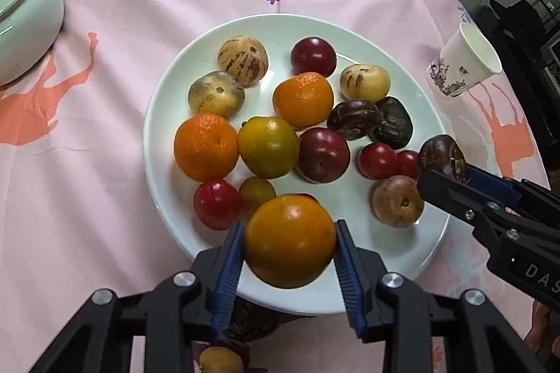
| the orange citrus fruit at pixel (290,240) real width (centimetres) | 3.6 |
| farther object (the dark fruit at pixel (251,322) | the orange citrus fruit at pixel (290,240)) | dark fruit |
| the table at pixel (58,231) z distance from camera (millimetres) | 150 |
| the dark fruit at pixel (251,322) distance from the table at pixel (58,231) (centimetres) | 15.3 |
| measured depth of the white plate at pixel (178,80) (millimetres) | 198 |
